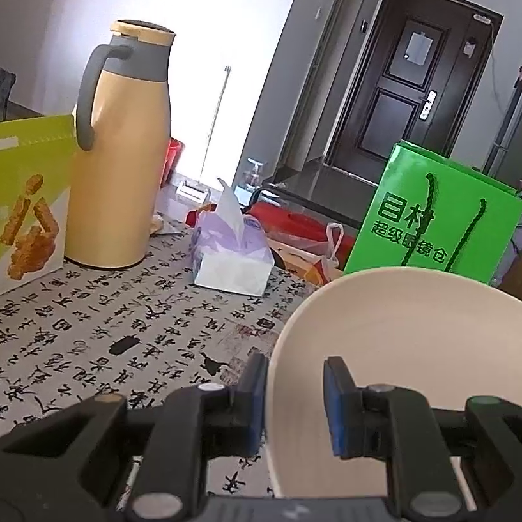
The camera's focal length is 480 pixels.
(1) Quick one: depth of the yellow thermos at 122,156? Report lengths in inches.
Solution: 22.1
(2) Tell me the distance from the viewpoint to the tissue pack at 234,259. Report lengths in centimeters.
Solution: 66.1
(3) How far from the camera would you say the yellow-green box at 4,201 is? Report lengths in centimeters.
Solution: 44.2
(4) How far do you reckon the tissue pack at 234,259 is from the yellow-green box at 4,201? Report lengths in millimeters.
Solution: 322
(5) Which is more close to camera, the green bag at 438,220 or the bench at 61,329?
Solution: bench
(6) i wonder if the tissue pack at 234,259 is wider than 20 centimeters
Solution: No.
